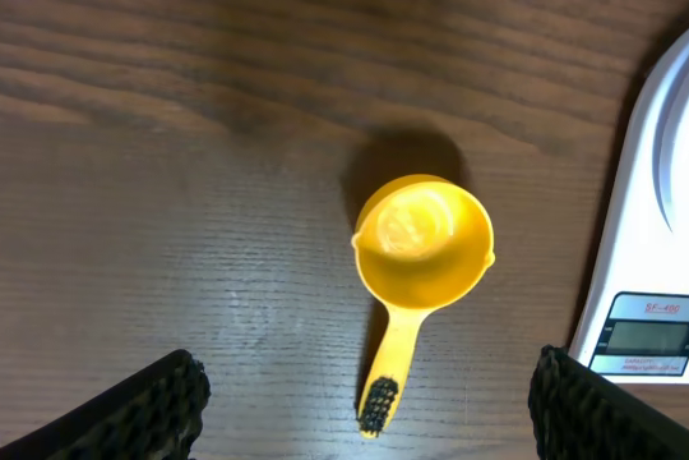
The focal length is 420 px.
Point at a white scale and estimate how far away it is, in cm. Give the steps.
Position in the image: (679, 321)
Opposite edges: (673, 46), (673, 382)
Apparent size = 382 − 46 = 336 px
True size ≈ 19.5 cm
Distance from the camera = focal length × true size / apparent size = 420 × 19.5 / 336 = 24.4 cm
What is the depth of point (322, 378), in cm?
22.9
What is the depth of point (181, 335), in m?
0.210
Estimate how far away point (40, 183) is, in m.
0.184
